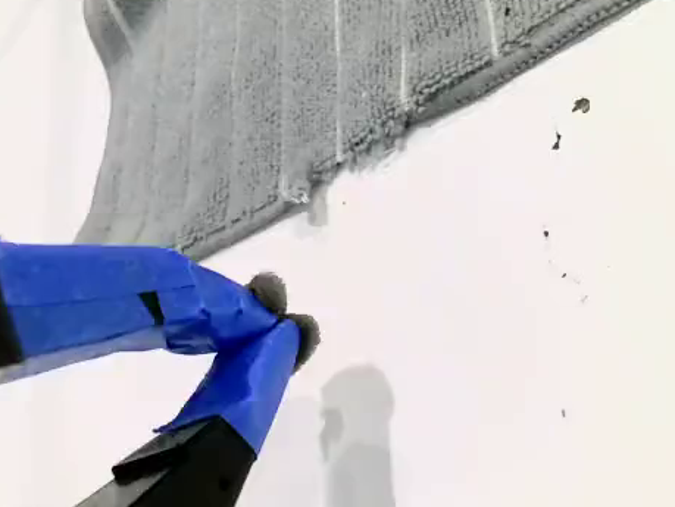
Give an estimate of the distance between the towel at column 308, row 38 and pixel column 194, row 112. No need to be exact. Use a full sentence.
From the towel at column 308, row 38 to pixel column 194, row 112 it is 0.06 m.

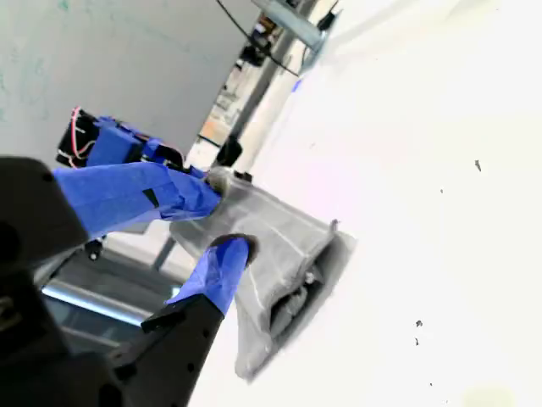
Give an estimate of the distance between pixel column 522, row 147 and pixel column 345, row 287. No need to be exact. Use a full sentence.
From pixel column 522, row 147 to pixel column 345, row 287 it is 0.13 m.

